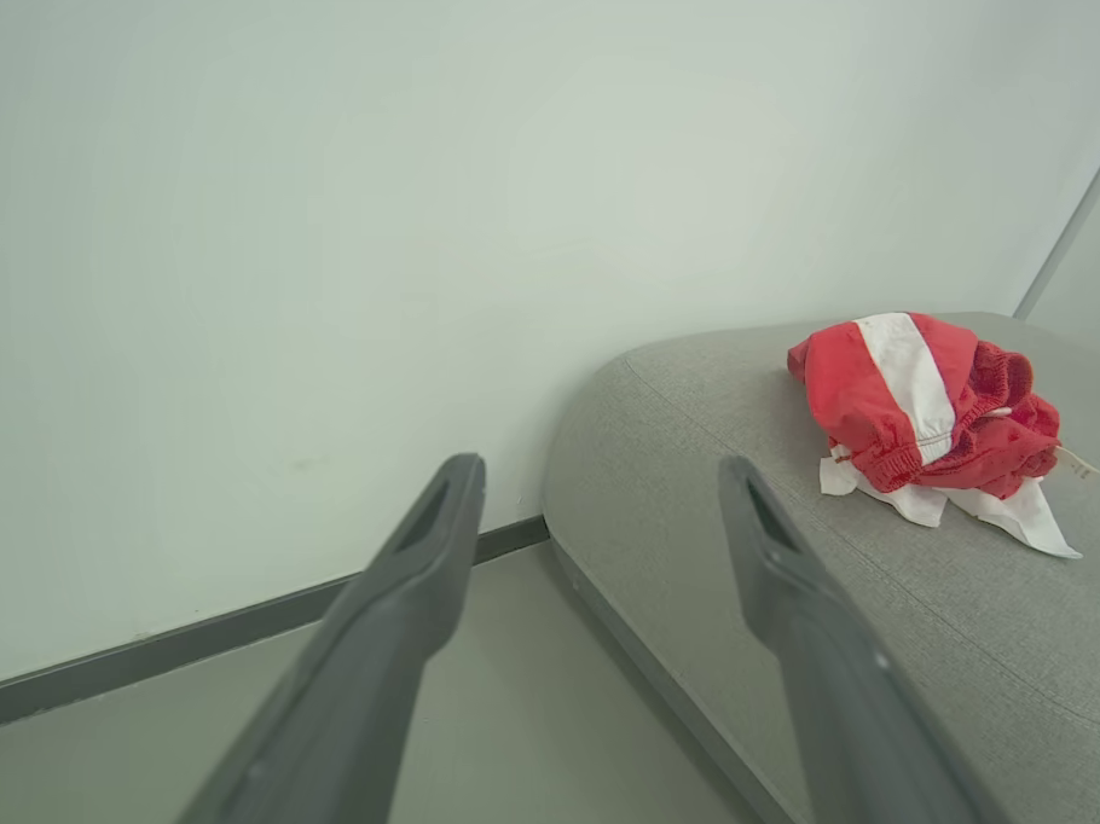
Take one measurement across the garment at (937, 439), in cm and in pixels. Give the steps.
Physical span ≈ 14.5 cm
Edge pixels: (918, 524), (963, 328)
Span in the image = √((963 - 918)² + (524 - 328)²) = 201 px
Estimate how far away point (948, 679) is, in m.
0.37
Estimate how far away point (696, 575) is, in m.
0.50
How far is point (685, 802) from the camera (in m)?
0.56
